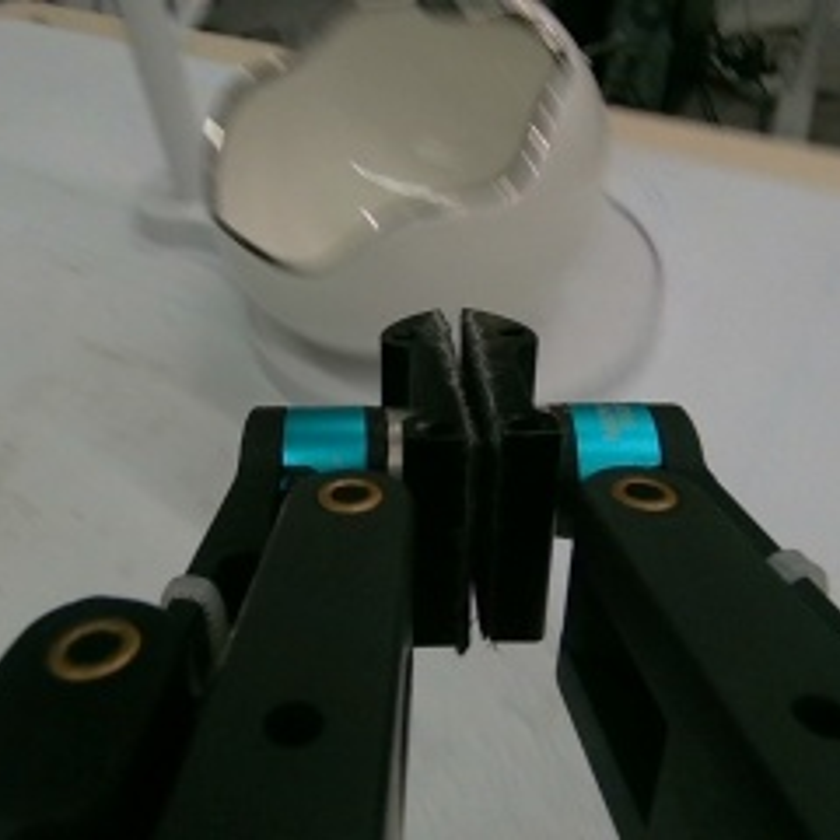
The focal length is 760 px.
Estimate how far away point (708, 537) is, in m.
0.069
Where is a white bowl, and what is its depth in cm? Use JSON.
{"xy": [404, 162], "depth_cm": 30.4}
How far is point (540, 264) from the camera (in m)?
0.227
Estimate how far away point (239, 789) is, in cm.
4.6
